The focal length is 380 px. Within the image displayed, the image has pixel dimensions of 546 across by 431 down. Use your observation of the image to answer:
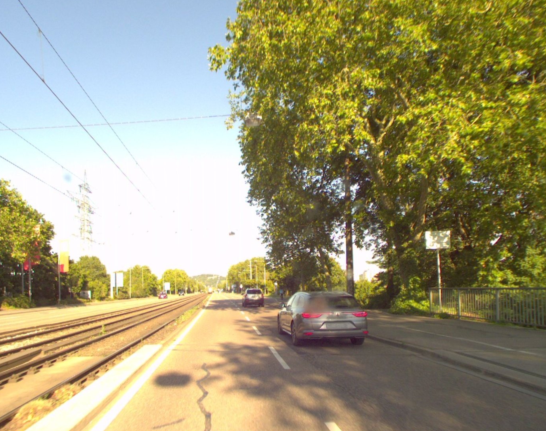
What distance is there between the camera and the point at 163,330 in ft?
49.4

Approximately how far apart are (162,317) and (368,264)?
37.4 metres

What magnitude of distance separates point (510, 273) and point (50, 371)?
645 inches

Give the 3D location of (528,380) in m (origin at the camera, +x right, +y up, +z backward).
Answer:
(3.77, -2.47, -5.98)

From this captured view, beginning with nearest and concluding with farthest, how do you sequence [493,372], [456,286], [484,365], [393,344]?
[493,372], [484,365], [393,344], [456,286]

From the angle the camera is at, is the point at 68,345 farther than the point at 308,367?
Yes

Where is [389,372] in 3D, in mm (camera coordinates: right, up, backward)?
(2053, -2794, -6858)

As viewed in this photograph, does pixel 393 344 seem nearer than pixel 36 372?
No

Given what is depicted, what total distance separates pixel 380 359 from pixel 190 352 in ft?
14.2

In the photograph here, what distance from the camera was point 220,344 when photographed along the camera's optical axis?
10.3 meters

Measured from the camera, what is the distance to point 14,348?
412 inches

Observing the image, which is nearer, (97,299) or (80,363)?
(80,363)

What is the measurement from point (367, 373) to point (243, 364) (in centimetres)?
236

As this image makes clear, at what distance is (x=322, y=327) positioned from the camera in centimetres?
881

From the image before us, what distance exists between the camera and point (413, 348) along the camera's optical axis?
9.17 metres

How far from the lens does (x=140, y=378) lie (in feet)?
20.0

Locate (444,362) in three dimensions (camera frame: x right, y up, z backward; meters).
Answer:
(3.40, -2.93, -7.87)

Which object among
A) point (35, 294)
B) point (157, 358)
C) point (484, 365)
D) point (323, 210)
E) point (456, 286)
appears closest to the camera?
point (484, 365)

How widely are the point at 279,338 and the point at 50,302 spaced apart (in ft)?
185

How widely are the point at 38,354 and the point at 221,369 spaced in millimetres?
5344

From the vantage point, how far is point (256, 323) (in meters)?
17.0

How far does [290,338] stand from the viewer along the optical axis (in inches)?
469

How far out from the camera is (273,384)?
597cm
